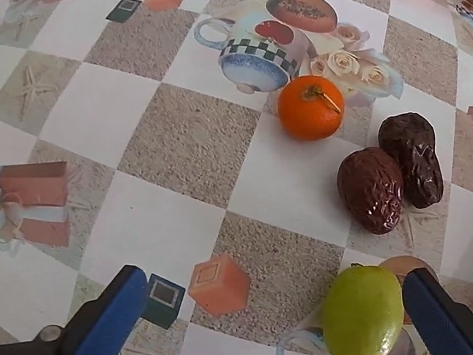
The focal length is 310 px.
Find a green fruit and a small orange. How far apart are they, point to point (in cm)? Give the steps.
Green fruit: at (363, 307), depth ~ 12.2 cm
Small orange: at (310, 104), depth ~ 15.2 cm
Difference across the image ~ 9.6 cm
Depth difference = 15.2 - 12.2 = 3.0 cm
Distance = sqrt(difference across the image**2 + depth difference**2) = sqrt(9.6**2 + 3.0**2) = 10.1 cm
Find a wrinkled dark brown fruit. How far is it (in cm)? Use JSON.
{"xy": [405, 135], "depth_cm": 15.2}
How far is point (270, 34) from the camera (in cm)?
19.5
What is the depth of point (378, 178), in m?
0.14
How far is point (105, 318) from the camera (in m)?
0.07
